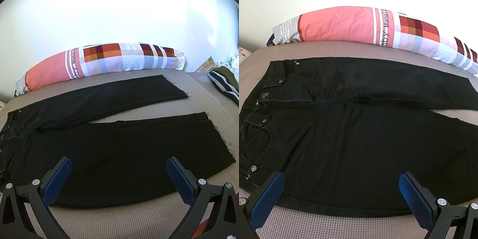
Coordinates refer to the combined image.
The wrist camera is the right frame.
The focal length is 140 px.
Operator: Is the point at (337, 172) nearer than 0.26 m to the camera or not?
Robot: Yes
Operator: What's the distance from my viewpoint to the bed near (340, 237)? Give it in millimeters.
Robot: 133 mm
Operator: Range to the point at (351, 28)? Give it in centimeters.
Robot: 43.7 cm
